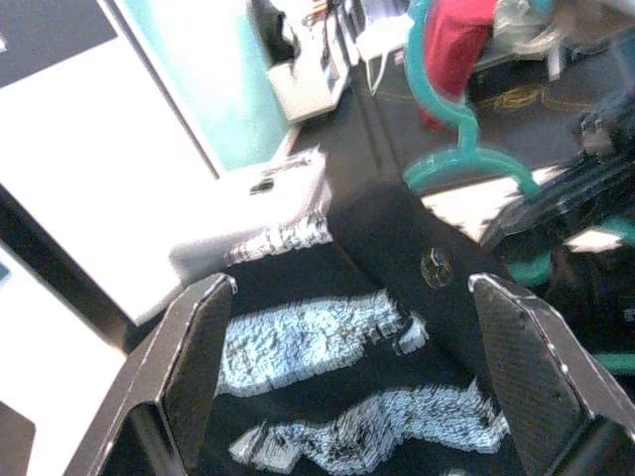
From the camera, how far is the spot at pixel (548, 460)? I need it in millimeters.
Answer: 76 mm
Give an estimate of the distance between the spot at pixel (519, 302) and the spot at pixel (567, 339). I need it in millimeters.
Answer: 13 mm
Depth check: is the spot at pixel (519, 302) in front of the spot at pixel (241, 216) from the camera's point of view? Write 1 for yes and 0 for no.
Answer: 1
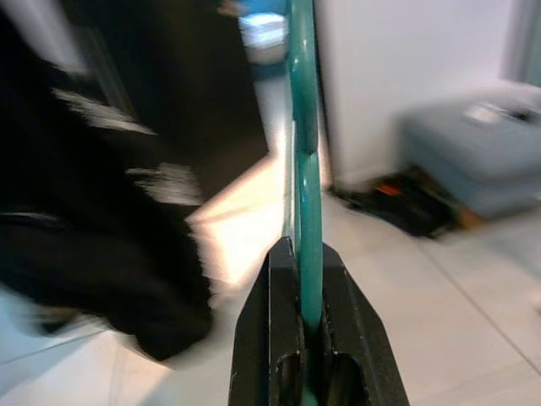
From the camera, how far is the spot at pixel (532, 161)? I need it in millimeters.
Answer: 916 mm
Give an estimate of the distance between the spot at pixel (271, 333) and the spot at pixel (445, 355). I need it in millimeters.
Answer: 950 mm
Depth check: is the spot at pixel (271, 333) in front of the spot at pixel (483, 369) from the camera's point of view? Write 1 for yes and 0 for no.
Answer: 1
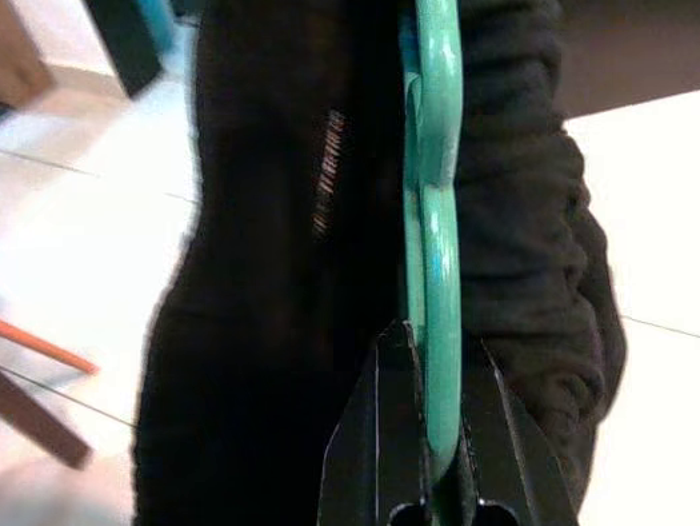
From the camera, how far is the spot at pixel (434, 485)? I need it in millimeters.
Answer: 68 mm
Give an estimate of the distance between the spot at pixel (23, 495) and the spot at pixel (434, 485). I need it in millimeters.
Answer: 1111 mm
Depth check: is the spot at pixel (440, 422) in front of the spot at pixel (23, 495) from the camera's point of view? Write 1 for yes and 0 for no.
Answer: 1
